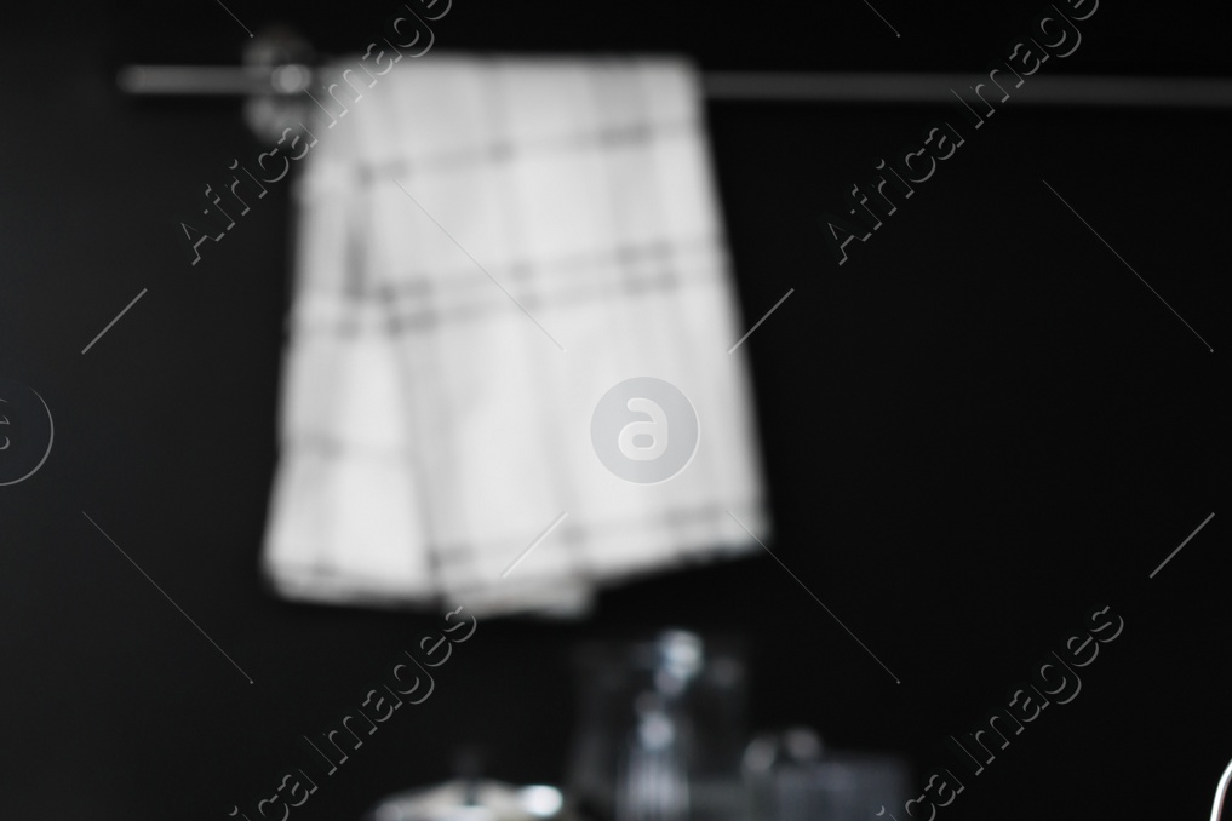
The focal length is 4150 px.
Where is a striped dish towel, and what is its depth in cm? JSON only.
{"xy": [513, 343], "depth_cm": 234.9}
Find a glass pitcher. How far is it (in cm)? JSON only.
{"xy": [660, 814], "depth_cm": 227.4}
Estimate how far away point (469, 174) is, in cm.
234.9
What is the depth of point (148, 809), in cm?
236.8
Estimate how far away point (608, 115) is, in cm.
237.3
